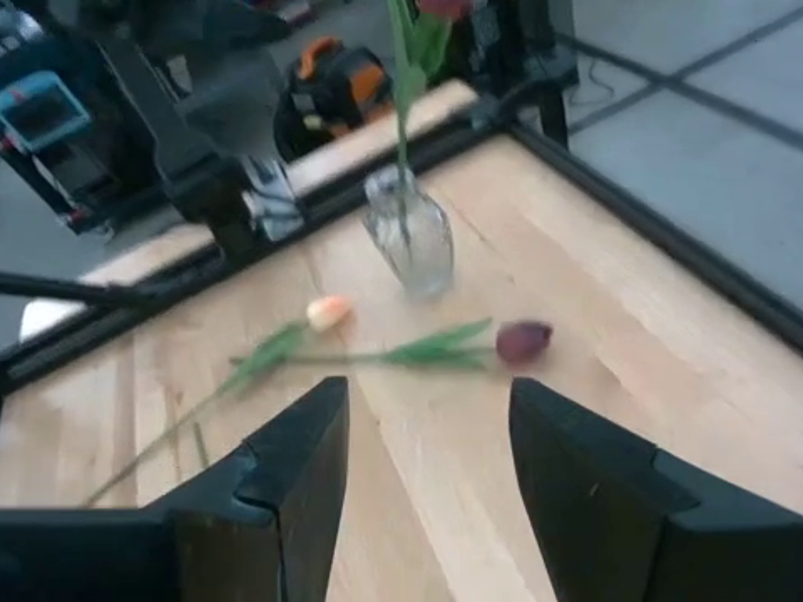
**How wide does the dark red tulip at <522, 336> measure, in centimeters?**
4.2 cm.

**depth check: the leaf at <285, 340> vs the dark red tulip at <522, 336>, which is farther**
The leaf.

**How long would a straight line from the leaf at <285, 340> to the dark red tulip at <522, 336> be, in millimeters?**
245 mm.

